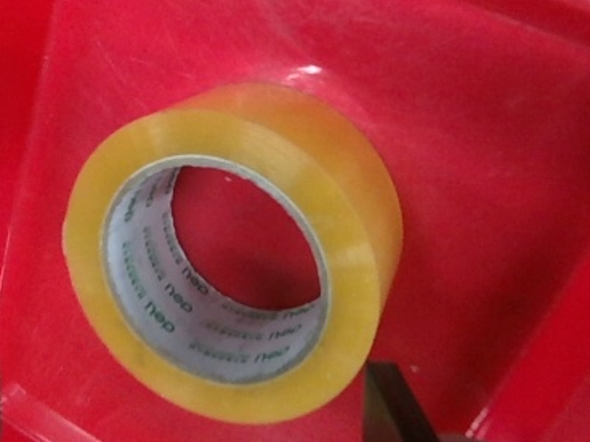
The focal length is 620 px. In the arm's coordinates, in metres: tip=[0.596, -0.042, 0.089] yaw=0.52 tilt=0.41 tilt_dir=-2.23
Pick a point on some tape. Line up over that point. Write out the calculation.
Tape: pixel (233, 273)
Where the gripper would land: (286, 242)
Gap right in the image: about -0.023 m
Gap up in the image: about -0.018 m
Image right, in the arm's axes = (cos(yaw), sin(yaw)) = (cos(0.52), sin(0.52)) = (0.868, 0.497)
Image up, in the arm's axes = (-sin(yaw), cos(yaw)) = (-0.497, 0.868)
Move = gap right * image right + gap up * image up = -0.023 * (0.868, 0.497) + (-0.018) * (-0.497, 0.868) = (-0.011, -0.027) m
Target = tip + move = (0.596, -0.042) + (-0.011, -0.027) = (0.585, -0.069) m
Distance to move = sqrt((-0.011)^2 + (-0.027)^2) = 0.029 m
Lined up before the move (within 0.02 m)? 0.029 >= 0.02, so no
